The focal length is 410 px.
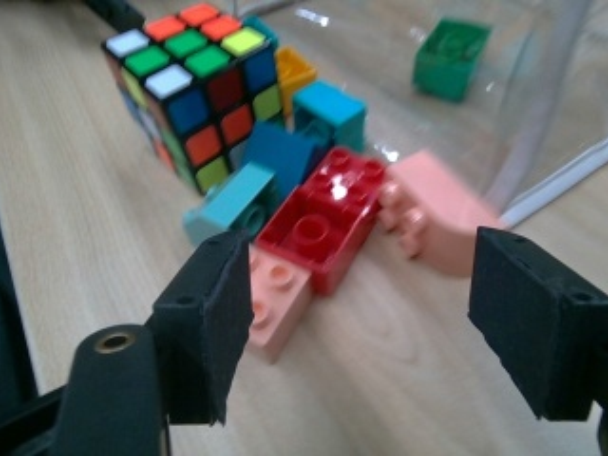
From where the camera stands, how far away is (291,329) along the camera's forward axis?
0.519ft

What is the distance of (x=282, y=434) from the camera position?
0.454 ft

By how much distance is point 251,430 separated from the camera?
140 mm

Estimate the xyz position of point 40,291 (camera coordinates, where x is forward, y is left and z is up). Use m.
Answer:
(0.179, 0.110, -0.027)

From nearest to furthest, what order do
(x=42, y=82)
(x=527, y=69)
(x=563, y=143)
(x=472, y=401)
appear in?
(x=472, y=401)
(x=563, y=143)
(x=527, y=69)
(x=42, y=82)

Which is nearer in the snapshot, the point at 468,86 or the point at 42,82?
the point at 468,86

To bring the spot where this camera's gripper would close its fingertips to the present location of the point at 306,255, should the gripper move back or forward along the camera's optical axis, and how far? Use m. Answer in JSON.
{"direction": "forward", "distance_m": 0.049}

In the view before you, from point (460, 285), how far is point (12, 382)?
23.4 cm

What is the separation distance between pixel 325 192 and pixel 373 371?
2.84 inches

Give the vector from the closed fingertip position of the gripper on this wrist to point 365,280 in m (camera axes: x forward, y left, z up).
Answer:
(0.059, -0.011, -0.015)

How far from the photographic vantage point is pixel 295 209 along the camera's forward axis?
17.2cm

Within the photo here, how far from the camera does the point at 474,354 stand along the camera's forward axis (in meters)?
0.149

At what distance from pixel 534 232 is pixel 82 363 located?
0.178m

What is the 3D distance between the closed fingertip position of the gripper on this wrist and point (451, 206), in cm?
5.8

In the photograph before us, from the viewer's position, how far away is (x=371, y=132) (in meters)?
0.224

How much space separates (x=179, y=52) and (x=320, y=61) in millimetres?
117

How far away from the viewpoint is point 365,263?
17.5 centimetres

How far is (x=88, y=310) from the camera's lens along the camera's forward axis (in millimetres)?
172

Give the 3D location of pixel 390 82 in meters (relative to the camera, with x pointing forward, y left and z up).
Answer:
(0.249, -0.053, 0.088)

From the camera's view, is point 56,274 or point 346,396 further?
point 56,274

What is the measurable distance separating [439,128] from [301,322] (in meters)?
0.133

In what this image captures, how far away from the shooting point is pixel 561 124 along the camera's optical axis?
0.712 ft

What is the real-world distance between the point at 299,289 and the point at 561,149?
15.9 centimetres

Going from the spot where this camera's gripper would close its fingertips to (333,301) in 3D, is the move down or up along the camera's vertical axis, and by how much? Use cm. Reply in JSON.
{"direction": "down", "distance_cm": 2.3}

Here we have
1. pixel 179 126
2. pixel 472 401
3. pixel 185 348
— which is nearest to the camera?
pixel 185 348

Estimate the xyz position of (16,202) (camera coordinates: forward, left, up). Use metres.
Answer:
(0.211, 0.142, 0.013)

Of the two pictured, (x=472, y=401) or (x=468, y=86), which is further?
(x=468, y=86)
